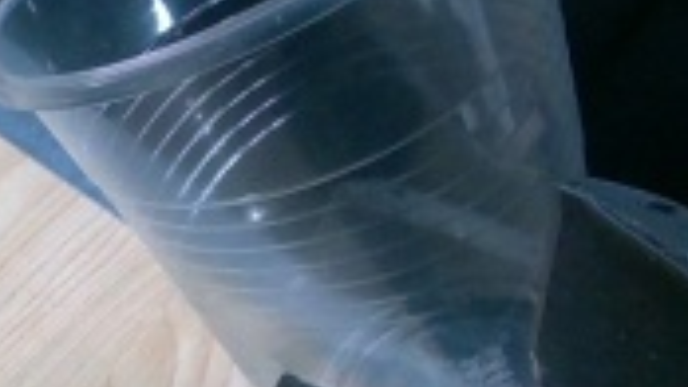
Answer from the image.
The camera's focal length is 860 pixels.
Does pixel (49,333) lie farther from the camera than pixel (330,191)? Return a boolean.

True

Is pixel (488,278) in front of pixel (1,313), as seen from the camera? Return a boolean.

True

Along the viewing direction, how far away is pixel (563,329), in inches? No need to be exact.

Roughly 4 inches

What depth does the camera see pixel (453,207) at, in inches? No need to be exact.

Roughly 4 inches

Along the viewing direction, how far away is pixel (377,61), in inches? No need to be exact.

Roughly 4 inches

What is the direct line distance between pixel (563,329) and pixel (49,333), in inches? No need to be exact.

Roughly 10 inches

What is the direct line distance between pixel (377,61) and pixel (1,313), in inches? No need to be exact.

Roughly 11 inches

